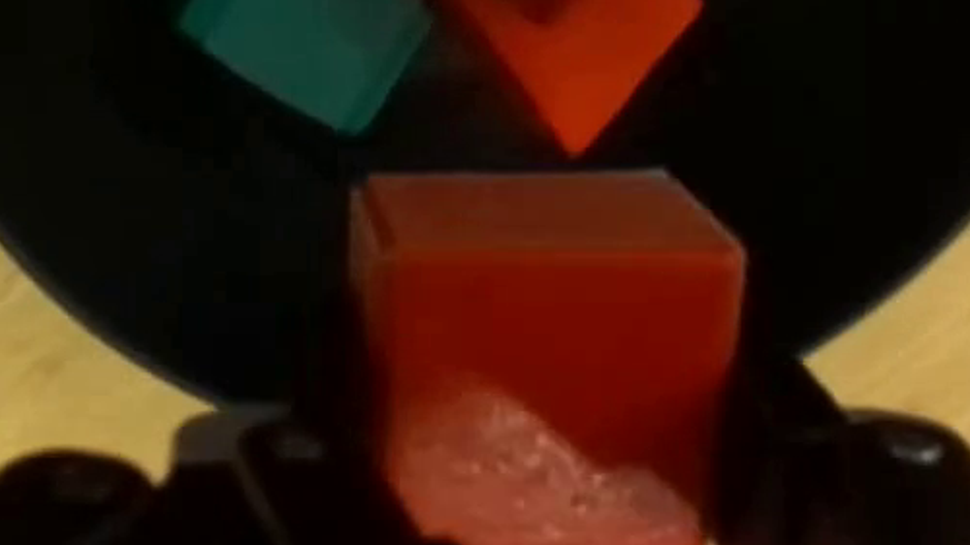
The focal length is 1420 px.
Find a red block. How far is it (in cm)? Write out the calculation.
Pixel: (548, 282)
Edges: (375, 372), (726, 372)
Apparent size = 726 − 375 = 351 px
Real size ≈ 3.6 cm
Distance from the camera = focal length × real size ÷ apparent size = 1420 × 3.6 ÷ 351 = 14.6 cm
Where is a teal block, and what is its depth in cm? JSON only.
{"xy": [305, 16], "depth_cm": 21.2}
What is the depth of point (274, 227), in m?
0.241
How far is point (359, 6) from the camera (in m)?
0.212
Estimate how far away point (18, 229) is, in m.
0.195
